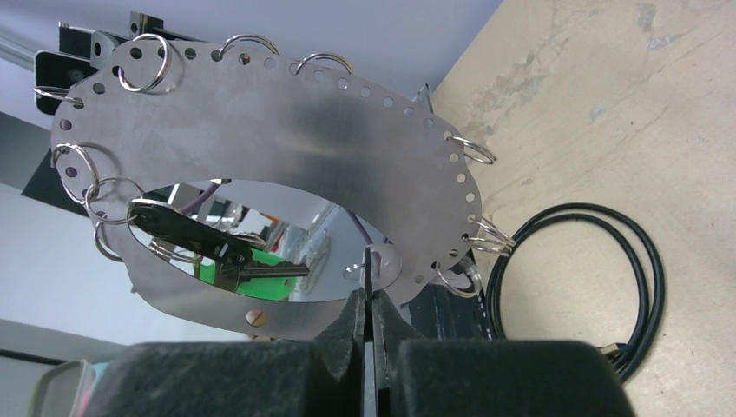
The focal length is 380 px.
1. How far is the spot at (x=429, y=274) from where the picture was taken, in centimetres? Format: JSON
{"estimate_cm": 16.0}
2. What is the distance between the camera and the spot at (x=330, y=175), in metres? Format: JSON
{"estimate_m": 0.148}
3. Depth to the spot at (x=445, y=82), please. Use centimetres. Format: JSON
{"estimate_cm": 65.5}
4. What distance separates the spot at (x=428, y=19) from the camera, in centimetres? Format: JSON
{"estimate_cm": 62.7}
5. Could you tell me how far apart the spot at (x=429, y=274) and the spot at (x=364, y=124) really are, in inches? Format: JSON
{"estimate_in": 2.7}
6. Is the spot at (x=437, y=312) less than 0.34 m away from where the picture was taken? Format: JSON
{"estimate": false}
